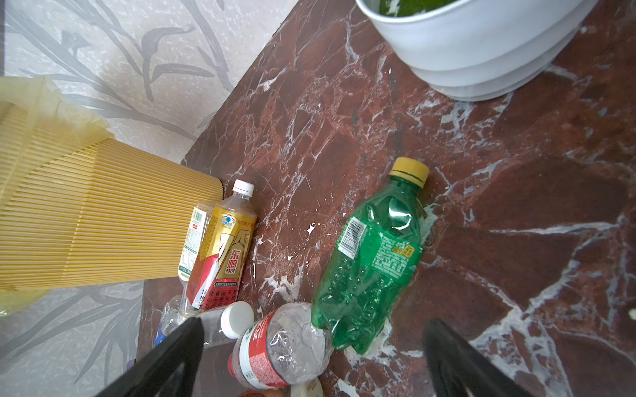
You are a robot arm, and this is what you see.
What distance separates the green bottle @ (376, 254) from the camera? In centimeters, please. 19.2
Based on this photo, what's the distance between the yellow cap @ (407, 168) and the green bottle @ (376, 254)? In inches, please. 2.9
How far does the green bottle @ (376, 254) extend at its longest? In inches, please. 6.1
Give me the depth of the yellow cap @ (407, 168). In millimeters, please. 188
